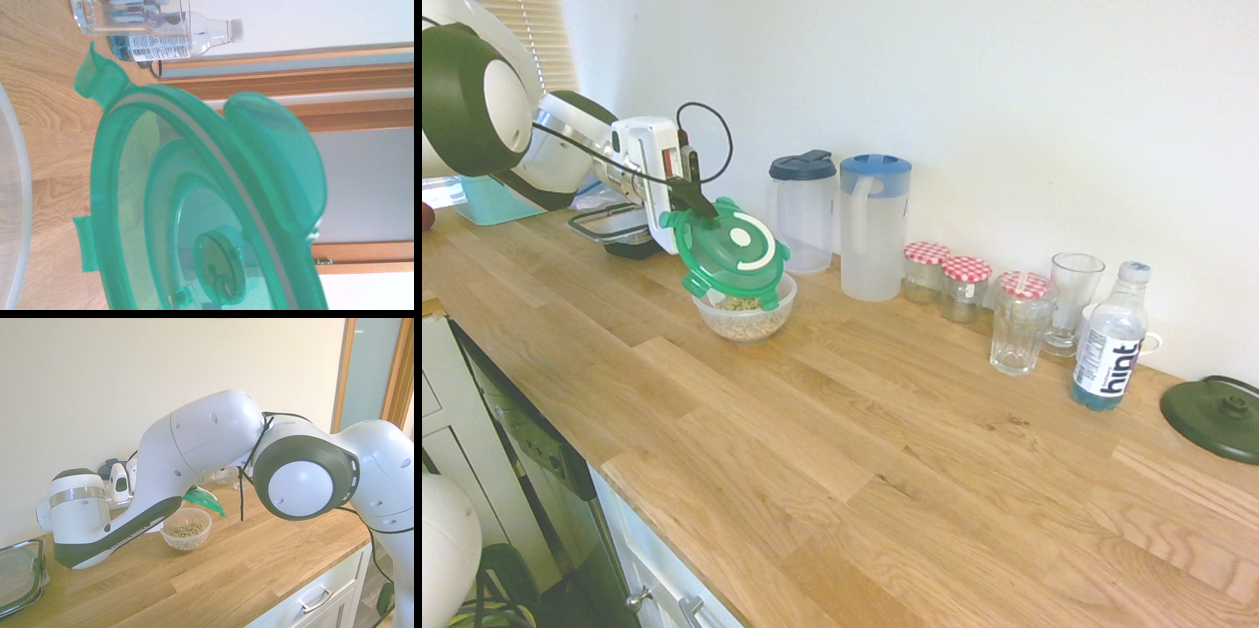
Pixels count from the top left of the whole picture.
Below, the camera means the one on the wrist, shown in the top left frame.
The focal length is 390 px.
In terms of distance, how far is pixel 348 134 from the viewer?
247.8cm

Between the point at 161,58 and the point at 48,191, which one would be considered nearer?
the point at 48,191

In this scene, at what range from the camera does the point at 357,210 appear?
255.4 cm

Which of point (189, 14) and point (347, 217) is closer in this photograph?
point (189, 14)

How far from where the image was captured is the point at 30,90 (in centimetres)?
38.3

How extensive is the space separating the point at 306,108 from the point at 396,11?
138.9 cm

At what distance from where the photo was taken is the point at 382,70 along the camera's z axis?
2142 mm

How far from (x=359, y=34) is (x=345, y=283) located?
6.467ft

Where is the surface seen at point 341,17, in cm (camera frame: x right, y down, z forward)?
(35.7, -35.9, 106.3)

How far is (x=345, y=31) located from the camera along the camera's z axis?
1142mm

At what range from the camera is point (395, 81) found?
84.54 inches

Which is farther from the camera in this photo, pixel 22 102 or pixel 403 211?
pixel 403 211

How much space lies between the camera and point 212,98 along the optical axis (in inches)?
88.75

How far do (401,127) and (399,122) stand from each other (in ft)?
0.12

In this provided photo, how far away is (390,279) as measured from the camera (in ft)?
8.54

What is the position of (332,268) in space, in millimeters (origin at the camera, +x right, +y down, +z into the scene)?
(817, 775, 2609)

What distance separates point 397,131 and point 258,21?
69.46 inches
